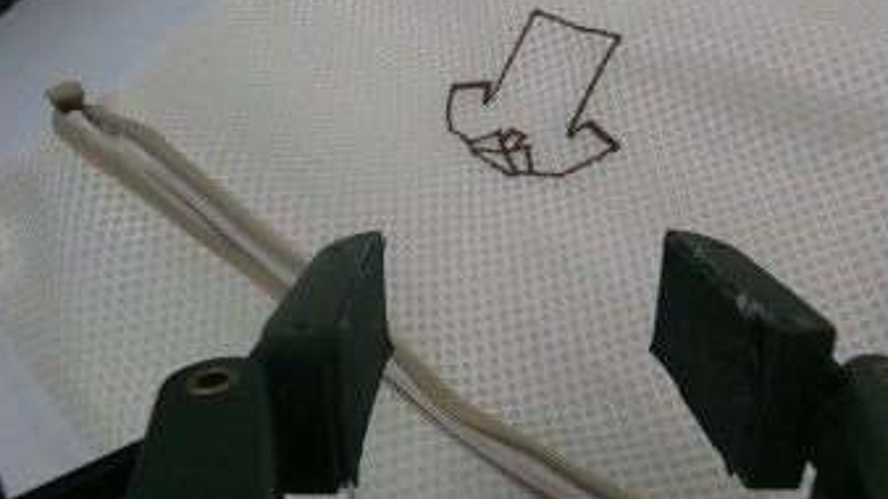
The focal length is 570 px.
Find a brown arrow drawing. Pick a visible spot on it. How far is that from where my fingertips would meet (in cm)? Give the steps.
Where the fingertips would meet: pixel (535, 290), depth ≈ 11.2 cm
Brown arrow drawing: pixel (532, 101), depth ≈ 19.5 cm
Ahead = object depth − fingertip depth = 19.5 − 11.2 = 8.3 cm
Right of the fingertips ≈ 0.5 cm
Down from the fingertips ≈ -6.0 cm
Distance = √(ahead² + right² + down²) = √(8.3² + 0.5² + (-6.0)²) = 10.3 cm
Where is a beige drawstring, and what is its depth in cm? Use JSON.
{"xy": [200, 221], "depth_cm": 16.5}
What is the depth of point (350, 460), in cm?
7.7
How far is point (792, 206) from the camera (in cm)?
16.4
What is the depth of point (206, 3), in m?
0.246
